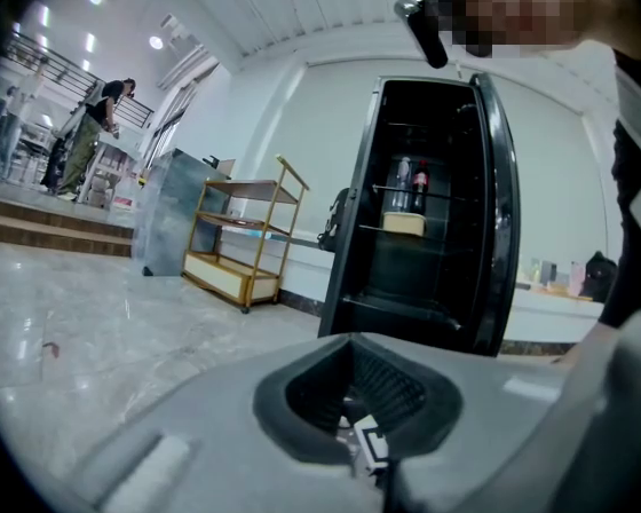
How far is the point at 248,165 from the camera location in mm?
1346

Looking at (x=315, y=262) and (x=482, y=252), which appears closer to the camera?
(x=482, y=252)

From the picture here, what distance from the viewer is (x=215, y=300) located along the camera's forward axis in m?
0.842

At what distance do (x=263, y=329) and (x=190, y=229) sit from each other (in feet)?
2.837

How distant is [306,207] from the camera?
1246 millimetres

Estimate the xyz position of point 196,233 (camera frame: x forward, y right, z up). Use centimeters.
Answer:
(108.5, -87.0, 15.6)

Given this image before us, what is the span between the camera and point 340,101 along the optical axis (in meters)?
1.212

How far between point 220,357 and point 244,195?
101.4 cm

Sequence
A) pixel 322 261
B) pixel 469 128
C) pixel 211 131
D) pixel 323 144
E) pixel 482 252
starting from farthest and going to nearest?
pixel 211 131
pixel 323 144
pixel 322 261
pixel 469 128
pixel 482 252

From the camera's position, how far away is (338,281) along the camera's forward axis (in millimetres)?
422

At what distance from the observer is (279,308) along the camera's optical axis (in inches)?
38.27

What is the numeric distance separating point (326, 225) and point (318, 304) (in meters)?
0.459

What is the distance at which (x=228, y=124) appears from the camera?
1.442 metres

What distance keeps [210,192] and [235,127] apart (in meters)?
0.862

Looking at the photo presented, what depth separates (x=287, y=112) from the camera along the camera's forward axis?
140.5 cm

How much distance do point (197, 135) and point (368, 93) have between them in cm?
202.9

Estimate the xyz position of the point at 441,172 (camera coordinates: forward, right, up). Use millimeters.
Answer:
(562, 490, 349)

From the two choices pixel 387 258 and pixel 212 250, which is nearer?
pixel 387 258

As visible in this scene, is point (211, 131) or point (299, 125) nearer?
point (299, 125)

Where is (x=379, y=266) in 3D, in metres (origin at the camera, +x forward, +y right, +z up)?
(0.650, 0.230, -0.039)

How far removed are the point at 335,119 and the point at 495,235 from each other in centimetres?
148.2

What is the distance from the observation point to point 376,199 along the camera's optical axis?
0.545 meters

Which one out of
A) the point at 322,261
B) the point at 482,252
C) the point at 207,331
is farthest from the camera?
the point at 322,261
